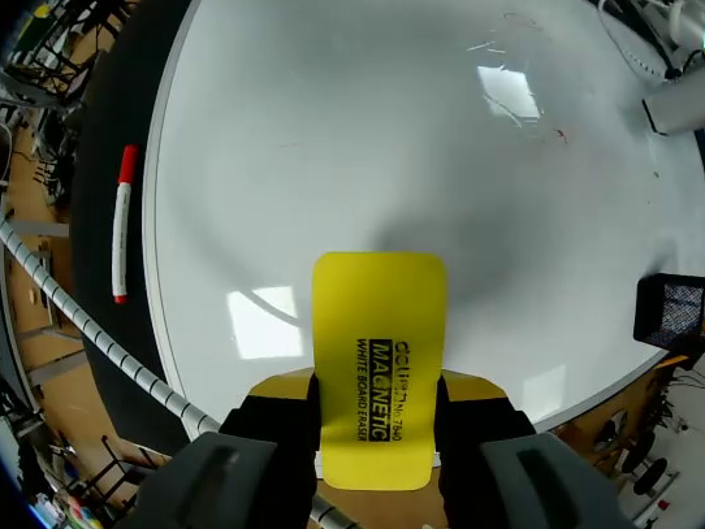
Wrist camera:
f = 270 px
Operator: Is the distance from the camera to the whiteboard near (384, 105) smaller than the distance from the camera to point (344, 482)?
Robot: No.
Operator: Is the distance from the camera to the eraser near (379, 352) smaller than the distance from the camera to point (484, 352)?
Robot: Yes.
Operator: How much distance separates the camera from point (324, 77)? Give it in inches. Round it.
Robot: 7 in.
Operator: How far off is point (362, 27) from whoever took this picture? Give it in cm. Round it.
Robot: 17 cm.
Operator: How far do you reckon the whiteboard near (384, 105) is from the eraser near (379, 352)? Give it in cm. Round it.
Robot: 17 cm.
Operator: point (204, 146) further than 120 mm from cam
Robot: Yes.
